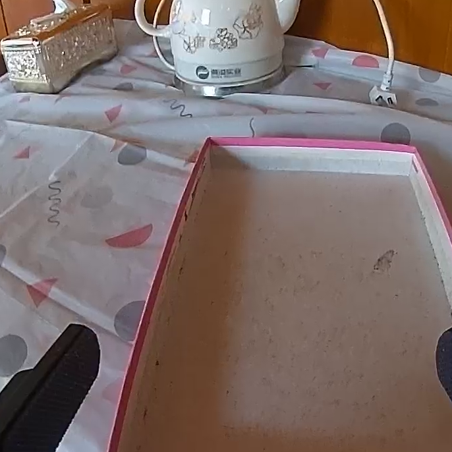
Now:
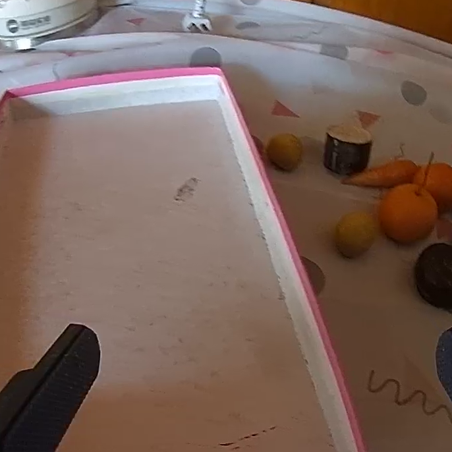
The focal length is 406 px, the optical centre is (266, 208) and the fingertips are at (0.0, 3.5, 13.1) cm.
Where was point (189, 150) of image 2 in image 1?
[385, 223]
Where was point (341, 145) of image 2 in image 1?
out of view
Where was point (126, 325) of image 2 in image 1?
[325, 379]
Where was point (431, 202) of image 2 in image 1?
out of view
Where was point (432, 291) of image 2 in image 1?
out of view
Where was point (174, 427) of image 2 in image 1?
out of view
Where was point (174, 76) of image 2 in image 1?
[371, 149]
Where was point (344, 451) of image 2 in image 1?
out of view
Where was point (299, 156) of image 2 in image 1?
out of view
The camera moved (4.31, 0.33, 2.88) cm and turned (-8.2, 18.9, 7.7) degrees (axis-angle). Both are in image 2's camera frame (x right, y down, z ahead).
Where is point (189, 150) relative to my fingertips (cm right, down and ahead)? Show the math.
In image 1: (385, 223)
Lens distortion: too large to triangulate
Estimated depth ≈ 28.9 cm
Right of the camera = (x − centre x) × depth / focal length = (189 − 266) × 28.9 / 406 = -5.5 cm
Down from the camera = (y − centre y) × depth / focal length = (150 − 208) × 28.9 / 406 = -4.1 cm
From the fingertips = (right, down, depth) − fingertips = (-5.5, -4.1, 28.9) − (0.0, 3.5, 13.1) = (-5.5, -7.6, 15.8) cm
If I closed now, would that point be between the fingertips? no
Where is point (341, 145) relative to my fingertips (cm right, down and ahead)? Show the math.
In image 1: out of view, so can't triangulate
Estimated depth ≈ 28.8 cm
Right of the camera = (x − centre x) × depth / focal length = (341 − 266) × 28.8 / 406 = 5.3 cm
Down from the camera = (y − centre y) × depth / focal length = (145 − 208) × 28.8 / 406 = -4.5 cm
From the fingertips = (right, down, depth) − fingertips = (5.3, -4.5, 28.8) − (0.0, 3.5, 13.1) = (5.3, -8.0, 15.7) cm
If I closed now, would that point be between the fingertips? no
